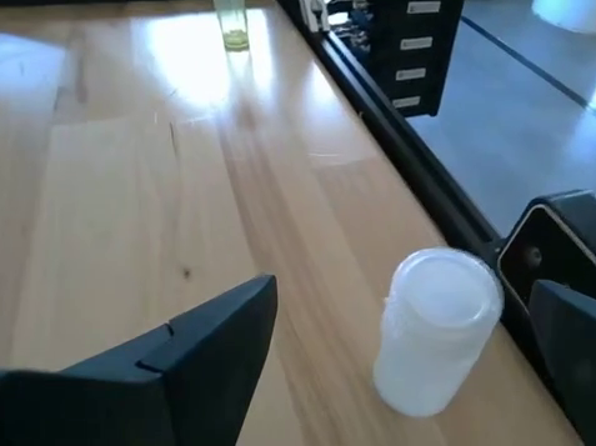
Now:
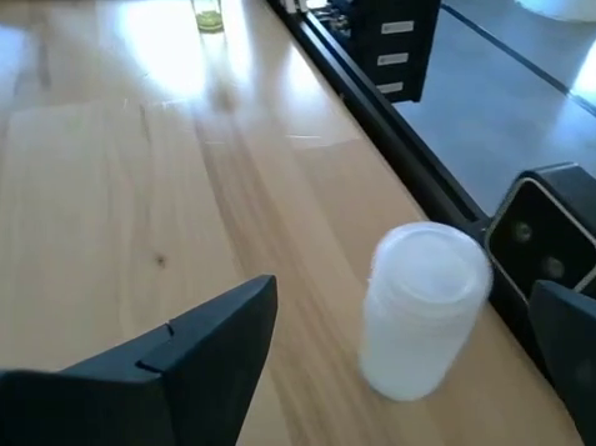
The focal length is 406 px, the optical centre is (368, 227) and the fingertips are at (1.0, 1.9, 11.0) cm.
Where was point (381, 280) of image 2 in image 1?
[398, 304]
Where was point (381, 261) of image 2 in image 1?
[398, 284]
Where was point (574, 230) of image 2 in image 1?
[583, 257]
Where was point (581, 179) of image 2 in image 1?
[592, 207]
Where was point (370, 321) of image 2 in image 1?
[386, 341]
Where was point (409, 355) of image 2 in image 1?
[422, 374]
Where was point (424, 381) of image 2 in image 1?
[436, 399]
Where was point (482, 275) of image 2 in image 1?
[494, 299]
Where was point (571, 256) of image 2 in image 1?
[581, 282]
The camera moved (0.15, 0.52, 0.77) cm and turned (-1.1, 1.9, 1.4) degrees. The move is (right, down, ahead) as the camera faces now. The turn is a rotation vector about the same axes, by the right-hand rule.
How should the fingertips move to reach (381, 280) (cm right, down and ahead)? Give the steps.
Same point in image 1: (398, 304)
Lens distortion: small
Corrected for the turn = (398, 304) rotated by (1.1, -1.9, -1.4) degrees = (386, 295)
Shift in y = 295 - 280 = 15 px
Pixels from centre = 295 - 227 = 68 px
Depth = (focal length × move down - pixels from centre × move ahead) / shift = (406 × 0.52 - 68 × 0.77) / 15 = (211.12 - 52.36) / 15 = 158.76 / 15 = 10.6 cm
Right of the camera = (x - centre x) × depth / focal length = (381 - 368) × 10.6 / 406 = 0.3 cm
Down from the camera = (y - centre y) × depth / focal length = (280 - 227) × 10.6 / 406 = 1.4 cm
From the fingertips = (right, down, depth) - fingertips = (0.3, 1.4, 10.6) - (1.0, 1.9, 11.0) = (-0.7, -0.5, -0.4) cm
Would closing now pinch that exact spot? yes
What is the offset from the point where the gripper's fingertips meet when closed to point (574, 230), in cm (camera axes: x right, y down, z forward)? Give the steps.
Same point in image 1: (583, 257)
Lens distortion: small
Corrected for the turn = (583, 257) rotated by (1.1, -1.9, -1.4) degrees = (566, 244)
Shift in y = 244 - 230 = 14 px
Pixels from centre = 244 - 227 = 17 px
Depth = (focal length × move down - pixels from centre × move ahead) / shift = (406 × 0.52 - 17 × 0.77) / 14 = (211.12 - 13.09) / 14 = 198.03 / 14 = 14.1 cm
Right of the camera = (x - centre x) × depth / focal length = (574 - 368) × 14.1 / 406 = 7.2 cm
Down from the camera = (y - centre y) × depth / focal length = (230 - 227) × 14.1 / 406 = 0.1 cm
From the fingertips = (right, down, depth) - fingertips = (7.2, 0.1, 14.1) - (1.0, 1.9, 11.0) = (6.2, -1.8, 3.1) cm
Would closing now pinch that exact spot? no
